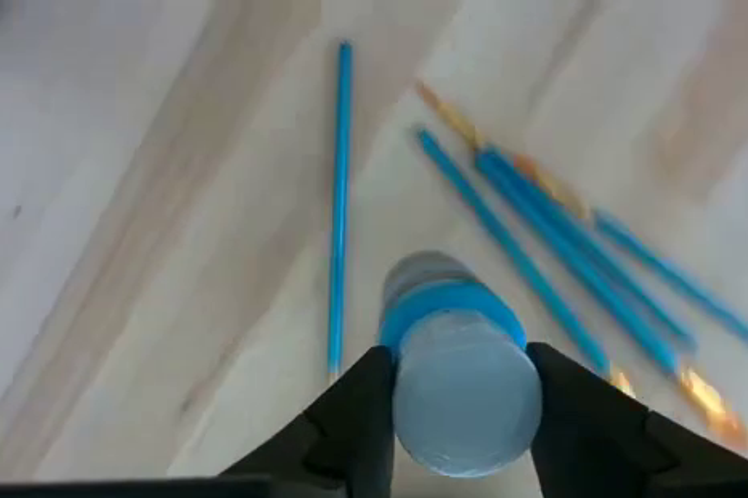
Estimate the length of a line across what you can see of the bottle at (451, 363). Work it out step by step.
Real span: about 2.2 cm
Endpoints: (397, 372), (525, 352)
Apparent span = sqrt((525 - 397)^2 + (372 - 352)^2) = 130 px
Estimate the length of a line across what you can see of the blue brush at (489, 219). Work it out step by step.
Real span: about 13.2 cm
Endpoints: (419, 128), (608, 373)
Apparent span = sqrt((608 - 419)^2 + (373 - 128)^2) = 309 px
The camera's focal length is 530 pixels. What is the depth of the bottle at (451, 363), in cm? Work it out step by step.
Depth = focal length * real span / apparent span = 530 * 2.2 / 130 = 9.0 cm
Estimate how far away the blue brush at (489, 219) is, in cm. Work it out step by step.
Depth = focal length * real span / apparent span = 530 * 13.2 / 309 = 22.6 cm
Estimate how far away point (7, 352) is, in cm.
20.1
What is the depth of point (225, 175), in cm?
20.1
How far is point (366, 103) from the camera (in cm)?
20.3
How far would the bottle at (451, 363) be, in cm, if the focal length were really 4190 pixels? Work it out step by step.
Depth = focal length * real span / apparent span = 4190 * 2.2 / 130 = 70.9 cm
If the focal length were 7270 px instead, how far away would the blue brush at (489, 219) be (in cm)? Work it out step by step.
Depth = focal length * real span / apparent span = 7270 * 13.2 / 309 = 310.6 cm
